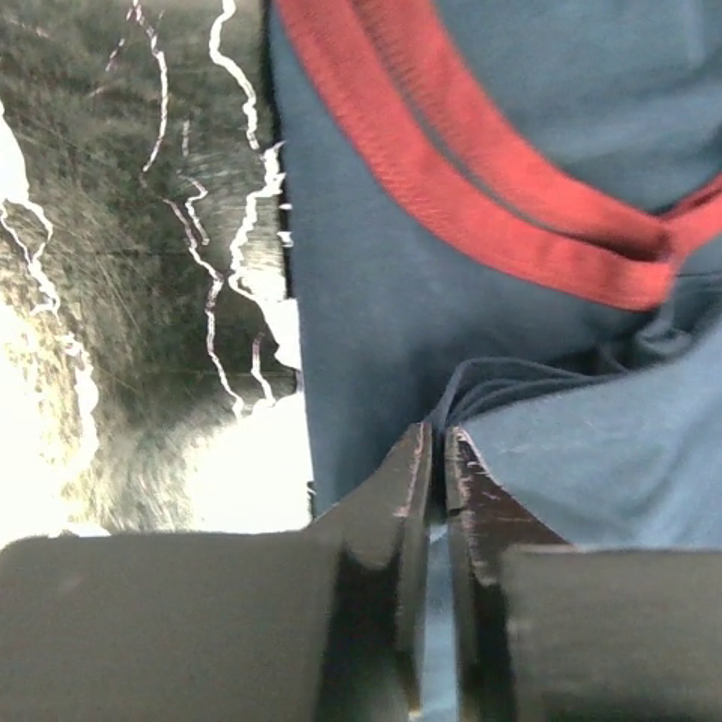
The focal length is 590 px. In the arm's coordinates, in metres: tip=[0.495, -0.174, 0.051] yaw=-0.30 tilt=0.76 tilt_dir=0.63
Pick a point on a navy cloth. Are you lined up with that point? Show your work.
Navy cloth: at (661, 427)
Going straight down, the gripper lands at: (388, 404)
Offset right in the image ~ 0.095 m
Offset up in the image ~ -0.018 m
Image right, in the arm's axes = (cos(yaw), sin(yaw)) = (cos(-0.30), sin(-0.30)) = (0.955, -0.296)
Image up, in the arm's axes = (-sin(yaw), cos(yaw)) = (0.296, 0.955)
Move = offset right * image right + offset up * image up = 0.095 * (0.955, -0.296) + (-0.018) * (0.296, 0.955) = (0.085, -0.045) m
New position = tip + move = (0.495, -0.174) + (0.085, -0.045) = (0.580, -0.219) m
Length of the move = sqrt(0.085**2 + (-0.045)**2) = 0.096 m
Lined up (within 0.02 m)? 0.096 >= 0.02, so no
